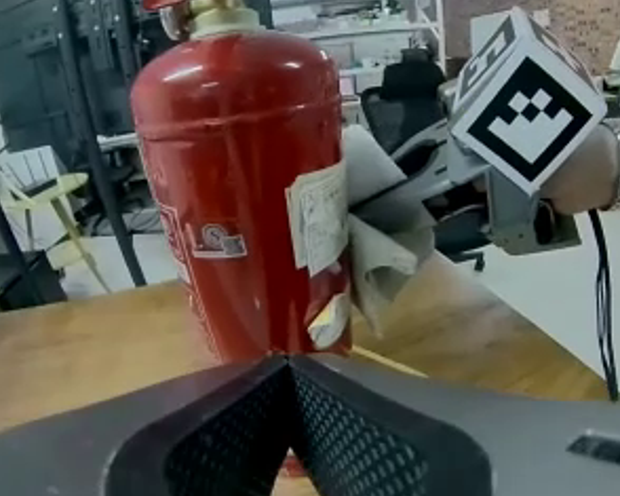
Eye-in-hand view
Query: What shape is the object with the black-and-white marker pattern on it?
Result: It is shaped like a cube.
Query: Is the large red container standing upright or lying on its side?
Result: It is standing upright.
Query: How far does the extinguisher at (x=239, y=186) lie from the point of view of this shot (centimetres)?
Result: 14.8 cm from the camera.
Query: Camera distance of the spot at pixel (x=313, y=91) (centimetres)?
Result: Around 14.5 cm.
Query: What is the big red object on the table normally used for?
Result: It is normally used for putting out fires.
